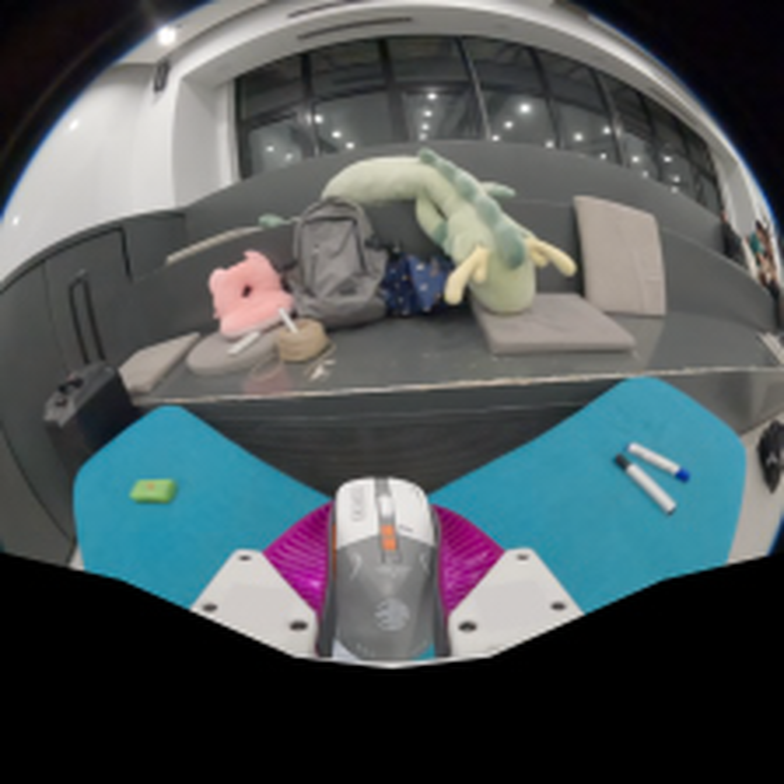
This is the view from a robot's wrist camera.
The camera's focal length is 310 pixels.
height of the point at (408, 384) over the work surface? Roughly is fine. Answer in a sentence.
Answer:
It's 0 centimetres up.
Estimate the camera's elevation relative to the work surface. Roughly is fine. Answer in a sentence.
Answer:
It's 32 centimetres up.
